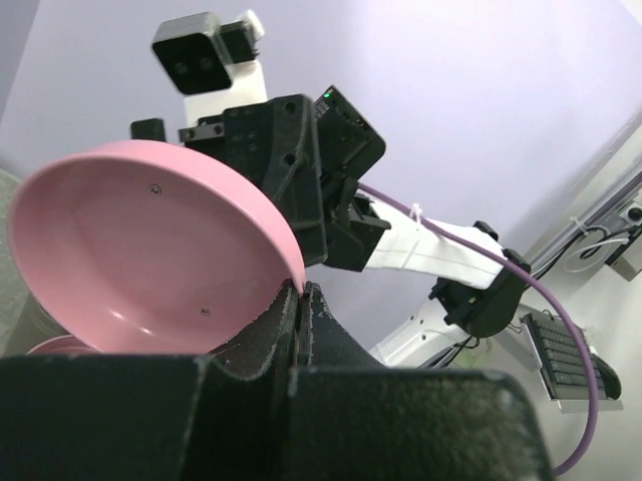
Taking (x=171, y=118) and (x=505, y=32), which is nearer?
(x=505, y=32)

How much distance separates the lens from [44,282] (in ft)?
0.499

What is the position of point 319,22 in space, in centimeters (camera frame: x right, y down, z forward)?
(0.0, -37.0, 65.4)

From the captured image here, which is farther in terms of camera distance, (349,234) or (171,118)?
(171,118)

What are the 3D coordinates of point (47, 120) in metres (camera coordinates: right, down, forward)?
(-0.514, -0.231, 0.733)

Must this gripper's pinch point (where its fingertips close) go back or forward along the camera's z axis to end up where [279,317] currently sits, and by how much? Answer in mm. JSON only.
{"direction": "back", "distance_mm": 45}

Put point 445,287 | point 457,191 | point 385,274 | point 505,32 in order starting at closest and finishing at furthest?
point 445,287, point 505,32, point 457,191, point 385,274

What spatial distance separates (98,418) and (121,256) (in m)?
0.145

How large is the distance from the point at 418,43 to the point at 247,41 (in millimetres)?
516

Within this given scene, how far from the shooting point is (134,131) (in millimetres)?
256

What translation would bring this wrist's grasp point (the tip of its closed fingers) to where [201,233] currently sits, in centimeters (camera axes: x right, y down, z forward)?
(-4.0, -2.1, 0.2)

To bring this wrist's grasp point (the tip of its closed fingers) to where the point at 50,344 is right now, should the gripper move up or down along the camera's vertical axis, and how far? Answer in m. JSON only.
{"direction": "down", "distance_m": 0.079}

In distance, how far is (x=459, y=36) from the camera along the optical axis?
26.00 inches

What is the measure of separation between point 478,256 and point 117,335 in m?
0.392

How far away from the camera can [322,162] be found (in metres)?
0.324

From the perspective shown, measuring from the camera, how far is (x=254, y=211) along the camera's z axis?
0.123 metres

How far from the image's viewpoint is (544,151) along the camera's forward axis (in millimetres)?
743

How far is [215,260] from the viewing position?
157 millimetres

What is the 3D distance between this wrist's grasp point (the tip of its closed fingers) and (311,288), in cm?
1.3

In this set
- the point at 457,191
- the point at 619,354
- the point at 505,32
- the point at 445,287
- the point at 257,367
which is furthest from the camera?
the point at 619,354

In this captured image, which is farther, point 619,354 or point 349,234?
point 619,354

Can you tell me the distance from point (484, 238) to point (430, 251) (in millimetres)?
84

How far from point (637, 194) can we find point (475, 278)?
0.611 meters

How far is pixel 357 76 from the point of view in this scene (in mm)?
691

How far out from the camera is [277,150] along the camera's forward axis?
22.5 centimetres

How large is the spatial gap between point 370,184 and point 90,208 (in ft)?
2.193

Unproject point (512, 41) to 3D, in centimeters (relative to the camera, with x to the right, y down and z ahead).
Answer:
(32.8, -34.4, 66.2)
